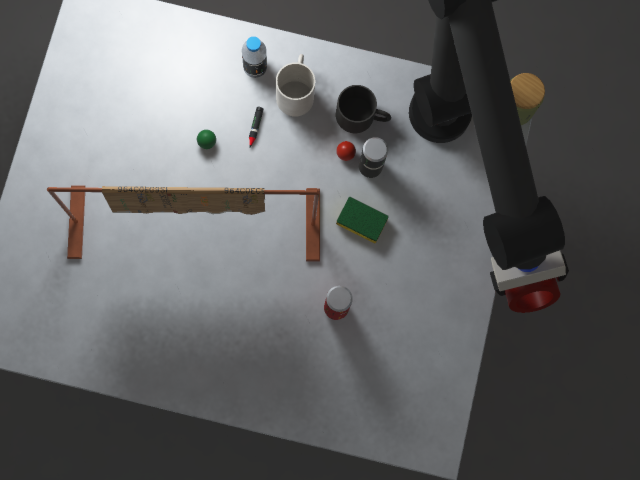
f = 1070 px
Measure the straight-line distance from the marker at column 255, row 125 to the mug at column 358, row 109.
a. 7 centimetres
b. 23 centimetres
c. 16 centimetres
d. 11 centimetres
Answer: b
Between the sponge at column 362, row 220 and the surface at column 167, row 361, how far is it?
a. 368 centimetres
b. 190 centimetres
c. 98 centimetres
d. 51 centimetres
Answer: d
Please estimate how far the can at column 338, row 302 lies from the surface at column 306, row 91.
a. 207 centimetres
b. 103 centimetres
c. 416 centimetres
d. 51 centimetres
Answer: d
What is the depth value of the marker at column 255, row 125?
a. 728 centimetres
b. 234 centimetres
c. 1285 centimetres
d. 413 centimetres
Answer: b
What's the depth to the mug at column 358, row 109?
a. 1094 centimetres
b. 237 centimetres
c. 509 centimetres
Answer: b
